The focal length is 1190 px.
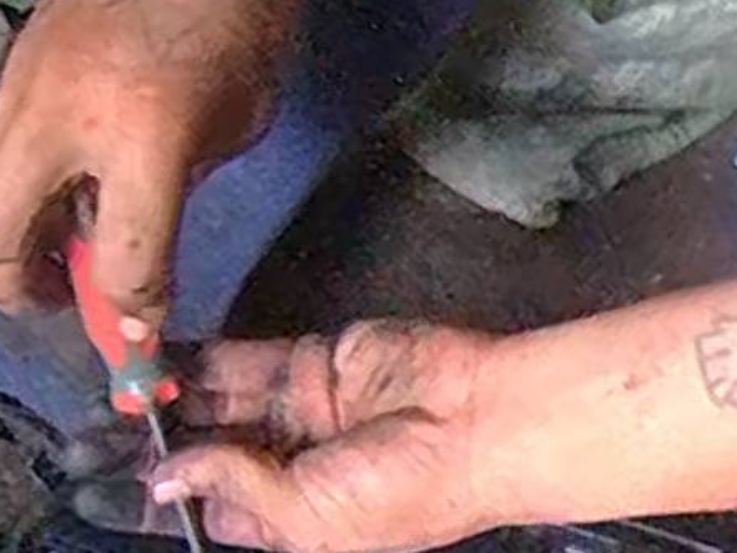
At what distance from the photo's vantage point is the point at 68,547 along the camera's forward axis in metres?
0.485

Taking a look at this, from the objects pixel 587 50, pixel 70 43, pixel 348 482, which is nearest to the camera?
pixel 70 43

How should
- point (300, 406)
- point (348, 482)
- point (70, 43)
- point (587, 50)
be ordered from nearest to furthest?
point (70, 43) → point (348, 482) → point (300, 406) → point (587, 50)

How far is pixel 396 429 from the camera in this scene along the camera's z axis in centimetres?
36.7

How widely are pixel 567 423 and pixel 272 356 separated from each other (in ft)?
0.355

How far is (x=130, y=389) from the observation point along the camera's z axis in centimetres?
37.2

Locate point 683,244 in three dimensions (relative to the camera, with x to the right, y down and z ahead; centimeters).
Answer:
(20.7, -2.1, 78.2)

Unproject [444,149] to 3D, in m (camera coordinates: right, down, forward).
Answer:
(0.050, -0.083, 0.780)

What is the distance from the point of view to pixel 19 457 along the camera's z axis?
64.1 centimetres

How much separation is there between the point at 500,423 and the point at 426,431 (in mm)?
23

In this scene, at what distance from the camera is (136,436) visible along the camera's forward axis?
0.395m

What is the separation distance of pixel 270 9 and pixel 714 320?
0.484ft

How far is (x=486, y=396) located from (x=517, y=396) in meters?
0.011

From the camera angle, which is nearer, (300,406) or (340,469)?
(340,469)

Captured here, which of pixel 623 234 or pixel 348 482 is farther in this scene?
pixel 623 234

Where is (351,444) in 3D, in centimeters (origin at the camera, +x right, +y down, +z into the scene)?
(-0.5, 5.2, 37.1)

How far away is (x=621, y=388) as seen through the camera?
33.2 cm

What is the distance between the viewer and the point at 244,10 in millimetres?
319

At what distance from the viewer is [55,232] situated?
33.0 centimetres

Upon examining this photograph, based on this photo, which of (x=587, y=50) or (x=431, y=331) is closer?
(x=431, y=331)

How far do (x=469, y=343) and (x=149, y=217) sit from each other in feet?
0.376

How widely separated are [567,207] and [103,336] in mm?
428

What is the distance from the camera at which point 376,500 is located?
36.1cm
